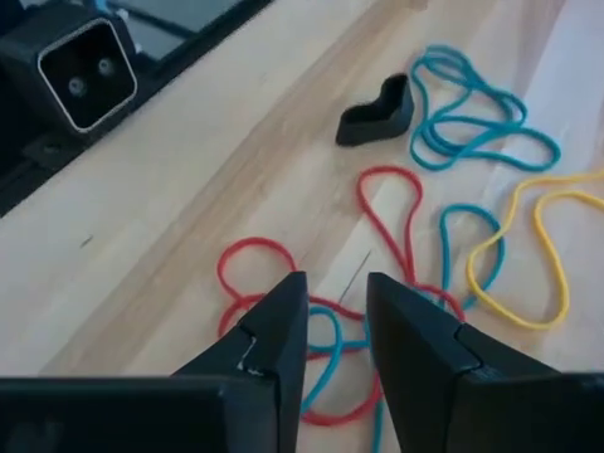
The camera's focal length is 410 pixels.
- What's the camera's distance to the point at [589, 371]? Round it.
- It's roughly 6 in from the lens.
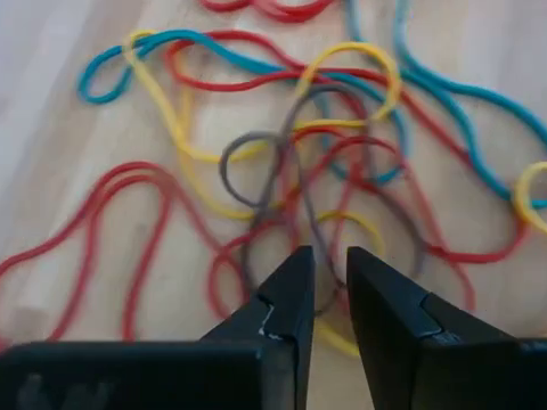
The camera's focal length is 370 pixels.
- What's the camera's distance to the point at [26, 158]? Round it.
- It's roughly 6 in from the lens.
